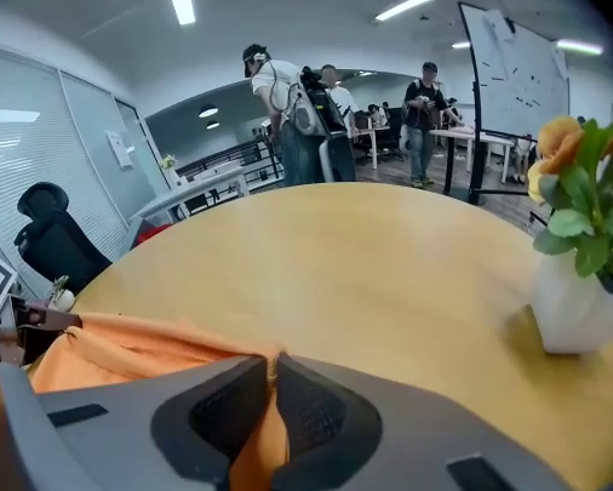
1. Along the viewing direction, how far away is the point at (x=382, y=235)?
222 mm
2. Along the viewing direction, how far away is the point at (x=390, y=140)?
3776 mm
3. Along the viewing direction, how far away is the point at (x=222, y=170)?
1412 mm
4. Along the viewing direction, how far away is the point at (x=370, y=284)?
162 mm
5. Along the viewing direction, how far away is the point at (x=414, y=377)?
90 mm
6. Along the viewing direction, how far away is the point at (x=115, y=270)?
315 mm
